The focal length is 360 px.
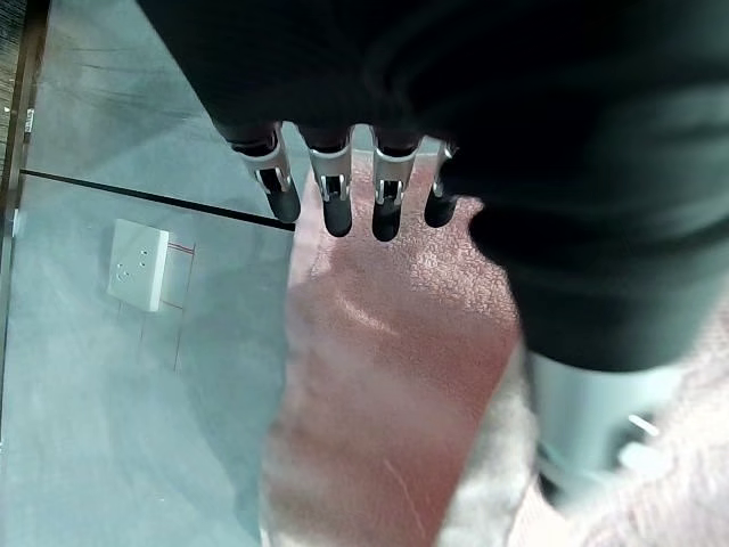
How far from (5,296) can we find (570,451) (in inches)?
27.03

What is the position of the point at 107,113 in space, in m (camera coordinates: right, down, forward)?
(-0.293, -0.202, 0.390)

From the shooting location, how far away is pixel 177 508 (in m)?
0.34

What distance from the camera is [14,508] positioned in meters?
0.49

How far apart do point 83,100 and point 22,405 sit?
40.3 cm

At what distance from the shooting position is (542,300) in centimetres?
6.6

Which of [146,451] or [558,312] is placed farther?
[146,451]

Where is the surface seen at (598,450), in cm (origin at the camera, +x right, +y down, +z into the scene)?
(5.7, 3.9, 9.1)

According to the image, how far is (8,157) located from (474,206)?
2.185 feet

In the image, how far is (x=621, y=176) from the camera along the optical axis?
0.153 ft

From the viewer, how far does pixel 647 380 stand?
0.07 m

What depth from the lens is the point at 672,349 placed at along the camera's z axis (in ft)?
0.20

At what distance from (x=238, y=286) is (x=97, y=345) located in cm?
21.7

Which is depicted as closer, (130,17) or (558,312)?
(558,312)

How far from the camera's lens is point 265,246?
0.29 meters

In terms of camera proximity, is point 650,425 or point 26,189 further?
point 26,189

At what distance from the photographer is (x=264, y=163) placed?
126 millimetres

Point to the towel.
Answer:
(388, 377)

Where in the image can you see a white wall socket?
(137, 263)
